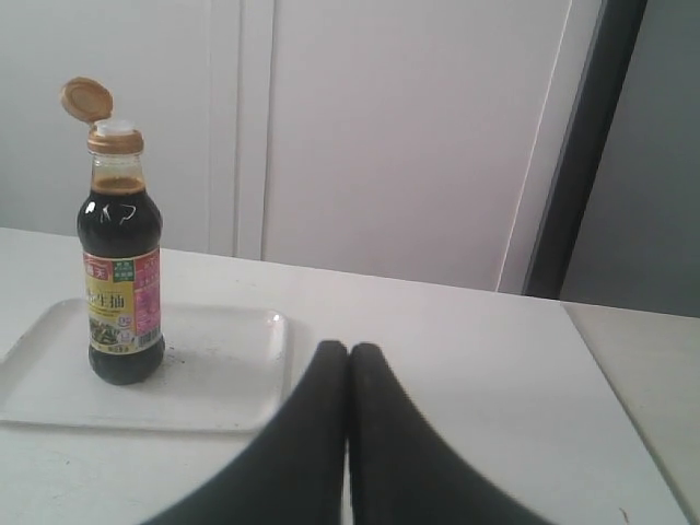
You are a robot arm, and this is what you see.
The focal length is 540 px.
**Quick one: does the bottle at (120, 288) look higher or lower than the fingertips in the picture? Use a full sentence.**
The bottle at (120, 288) is higher in the picture.

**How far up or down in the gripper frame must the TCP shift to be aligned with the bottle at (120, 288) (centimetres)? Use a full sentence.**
The up/down offset of the bottle at (120, 288) from the tool axis, in the gripper's own frame, is 12.6 centimetres down.

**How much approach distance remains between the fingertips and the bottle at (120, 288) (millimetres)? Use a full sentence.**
Measured along the approach axis, the fingertips are short of the bottle at (120, 288) by 315 millimetres.

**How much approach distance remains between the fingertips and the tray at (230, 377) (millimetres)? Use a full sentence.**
Measured along the approach axis, the fingertips are short of the tray at (230, 377) by 344 millimetres.

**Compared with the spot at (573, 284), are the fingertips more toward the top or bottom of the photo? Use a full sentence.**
The fingertips are nearer the bottom of the photo than the spot at (573, 284).

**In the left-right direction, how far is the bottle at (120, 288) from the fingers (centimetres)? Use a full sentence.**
For the fingers to line up with the bottle at (120, 288), the hand should shift 18.8 centimetres to the left.

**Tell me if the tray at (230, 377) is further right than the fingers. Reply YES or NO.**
NO

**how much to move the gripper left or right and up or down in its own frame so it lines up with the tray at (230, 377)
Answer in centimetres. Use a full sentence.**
The alignment correction needed for the tray at (230, 377) in gripper coordinates is 11.0 centimetres to the left and 23.7 centimetres down.

